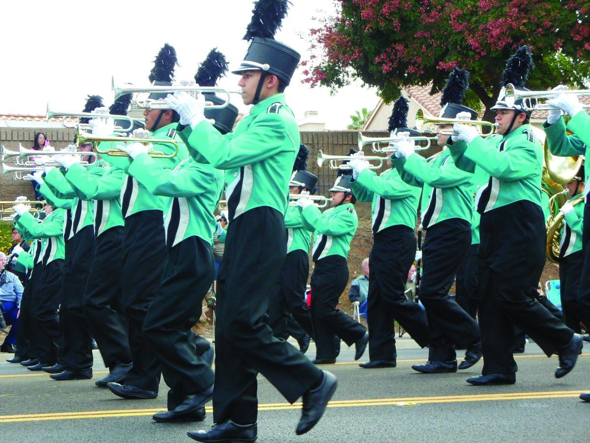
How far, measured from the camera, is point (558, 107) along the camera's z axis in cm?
1133

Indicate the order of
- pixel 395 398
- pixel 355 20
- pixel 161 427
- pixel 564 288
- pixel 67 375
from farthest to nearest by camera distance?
1. pixel 355 20
2. pixel 564 288
3. pixel 67 375
4. pixel 395 398
5. pixel 161 427

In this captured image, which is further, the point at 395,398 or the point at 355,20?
the point at 355,20

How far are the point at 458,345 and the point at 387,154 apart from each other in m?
4.19

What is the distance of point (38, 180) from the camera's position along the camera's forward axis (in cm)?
1779

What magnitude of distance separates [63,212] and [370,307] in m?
3.69

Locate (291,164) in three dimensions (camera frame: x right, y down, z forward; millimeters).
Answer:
(-17, -308, 9295)

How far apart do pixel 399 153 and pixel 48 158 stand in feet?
10.8

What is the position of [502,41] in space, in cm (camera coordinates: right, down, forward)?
(427, -370, 3532)

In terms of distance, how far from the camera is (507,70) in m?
14.3

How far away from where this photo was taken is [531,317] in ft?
40.7

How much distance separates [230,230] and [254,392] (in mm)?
870

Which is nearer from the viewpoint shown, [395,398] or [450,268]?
[395,398]

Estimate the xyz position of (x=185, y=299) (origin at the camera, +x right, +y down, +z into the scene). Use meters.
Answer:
(-0.66, 0.46, 10.23)

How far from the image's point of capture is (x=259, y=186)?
29.5 ft

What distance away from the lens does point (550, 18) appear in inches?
1381

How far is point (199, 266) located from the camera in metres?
10.4

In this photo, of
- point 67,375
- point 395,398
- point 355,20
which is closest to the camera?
point 395,398

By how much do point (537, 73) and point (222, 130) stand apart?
26.3m

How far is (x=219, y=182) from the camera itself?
429 inches

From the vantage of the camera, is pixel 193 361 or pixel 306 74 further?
pixel 306 74

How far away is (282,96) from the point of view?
9581mm

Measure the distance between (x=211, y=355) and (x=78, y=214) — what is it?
3.73m
